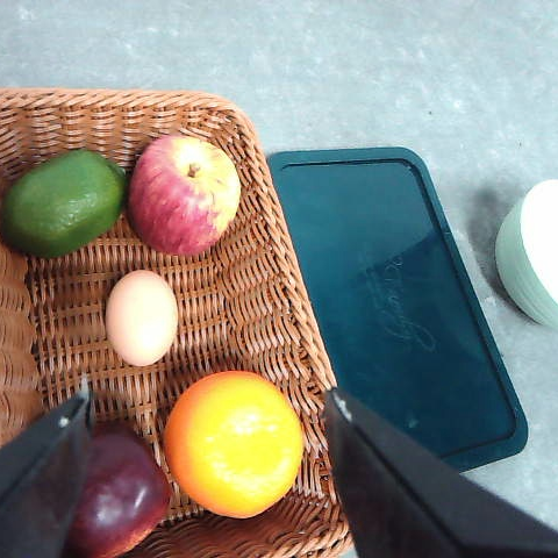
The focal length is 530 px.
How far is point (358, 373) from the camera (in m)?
0.393
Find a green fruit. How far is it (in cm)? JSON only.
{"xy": [65, 202], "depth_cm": 30.6}
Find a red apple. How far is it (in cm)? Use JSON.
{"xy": [184, 186], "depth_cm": 31.4}
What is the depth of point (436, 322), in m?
0.432
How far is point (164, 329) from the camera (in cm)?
31.3
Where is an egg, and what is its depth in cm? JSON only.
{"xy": [141, 307], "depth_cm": 31.1}
